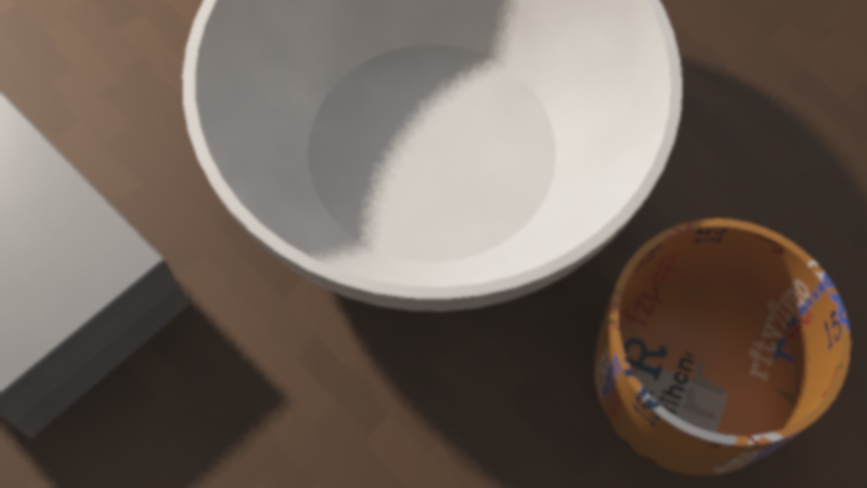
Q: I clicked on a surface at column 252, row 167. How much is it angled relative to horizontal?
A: 54°
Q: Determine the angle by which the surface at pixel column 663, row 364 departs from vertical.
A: 90°
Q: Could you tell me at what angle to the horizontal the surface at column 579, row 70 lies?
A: 47°
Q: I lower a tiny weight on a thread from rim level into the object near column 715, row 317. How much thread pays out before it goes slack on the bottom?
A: 0.041m
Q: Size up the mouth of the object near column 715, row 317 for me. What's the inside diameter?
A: 0.067m
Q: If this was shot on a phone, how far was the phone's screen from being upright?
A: 66°
